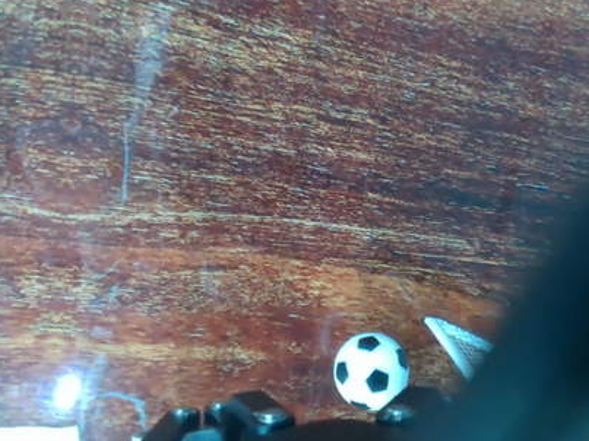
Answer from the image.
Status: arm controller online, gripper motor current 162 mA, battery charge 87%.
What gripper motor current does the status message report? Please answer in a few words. 162 mA
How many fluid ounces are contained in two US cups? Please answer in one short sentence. Two US cups contain 16 US fluid ounces.
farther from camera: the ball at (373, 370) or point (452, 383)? Point (452, 383)
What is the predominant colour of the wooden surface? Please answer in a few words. Reddish brown
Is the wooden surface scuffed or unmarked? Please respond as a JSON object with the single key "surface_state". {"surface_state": "scuffed"}
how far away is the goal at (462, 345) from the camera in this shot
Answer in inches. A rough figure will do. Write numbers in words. Thirteen inches
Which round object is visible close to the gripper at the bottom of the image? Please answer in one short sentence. A soccer ball is visible close to the gripper.
